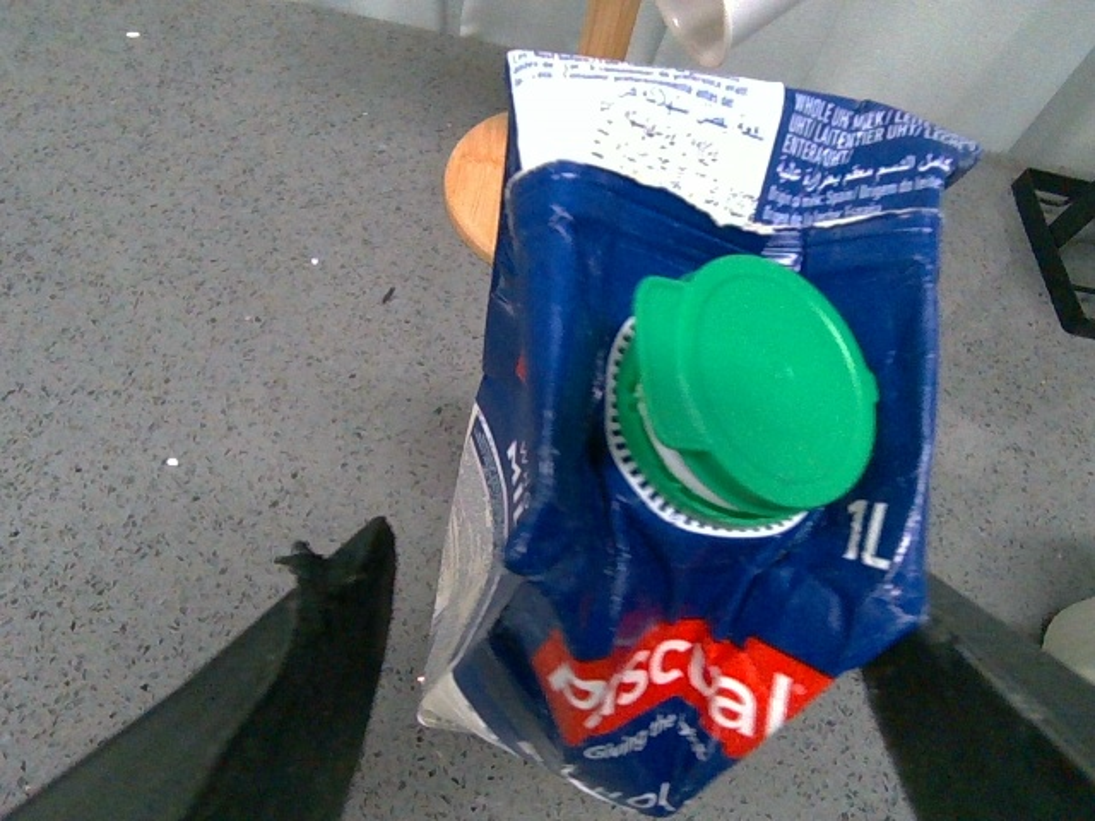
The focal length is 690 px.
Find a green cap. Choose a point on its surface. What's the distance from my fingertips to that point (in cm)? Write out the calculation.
Where the fingertips would meet: at (616, 546), depth ~ 10.2 cm
Green cap: at (746, 397), depth ~ 7.1 cm
Forward = object depth - fingertip depth = 7.1 - 10.2 = -3.1 cm
Right of the fingertips ~ 1.0 cm
Down from the fingertips ~ -2.1 cm
Total distance = sqrt(forward**2 + right**2 + down**2) = sqrt((-3.1)**2 + 1.0**2 + (-2.1)**2) = 3.9 cm
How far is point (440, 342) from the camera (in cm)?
31.4
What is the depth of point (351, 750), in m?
0.09
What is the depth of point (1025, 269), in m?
0.42
